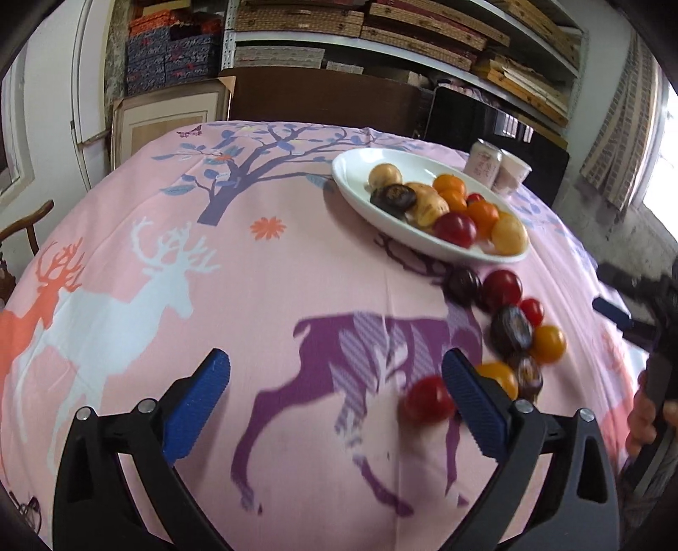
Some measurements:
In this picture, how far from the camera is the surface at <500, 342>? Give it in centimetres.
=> approx. 16cm
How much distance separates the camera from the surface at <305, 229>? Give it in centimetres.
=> approx. 23cm
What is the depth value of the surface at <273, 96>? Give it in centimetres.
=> approx. 89cm
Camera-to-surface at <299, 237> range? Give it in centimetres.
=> approx. 22cm
